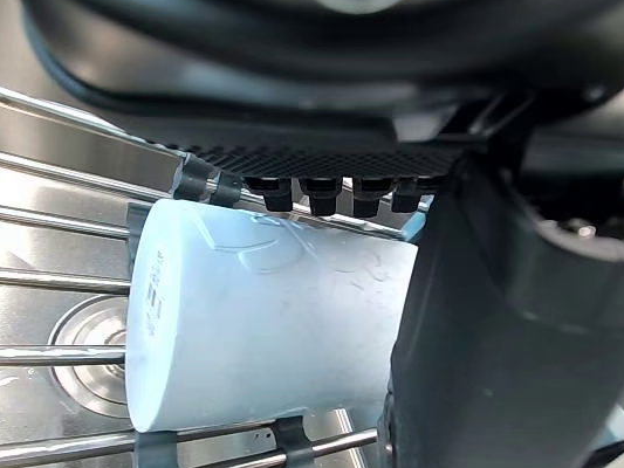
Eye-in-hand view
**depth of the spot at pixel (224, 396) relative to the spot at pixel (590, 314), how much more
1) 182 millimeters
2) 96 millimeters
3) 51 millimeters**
3) 51 millimeters

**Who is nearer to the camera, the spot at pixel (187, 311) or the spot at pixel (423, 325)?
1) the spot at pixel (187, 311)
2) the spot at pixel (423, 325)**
2) the spot at pixel (423, 325)

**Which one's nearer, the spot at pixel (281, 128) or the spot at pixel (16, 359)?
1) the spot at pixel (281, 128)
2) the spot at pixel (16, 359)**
1) the spot at pixel (281, 128)

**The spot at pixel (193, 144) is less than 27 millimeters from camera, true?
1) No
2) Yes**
1) No

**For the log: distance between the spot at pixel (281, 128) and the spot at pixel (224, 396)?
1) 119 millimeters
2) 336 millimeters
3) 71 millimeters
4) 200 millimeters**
3) 71 millimeters

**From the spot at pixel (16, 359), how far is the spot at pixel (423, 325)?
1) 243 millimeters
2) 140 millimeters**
2) 140 millimeters

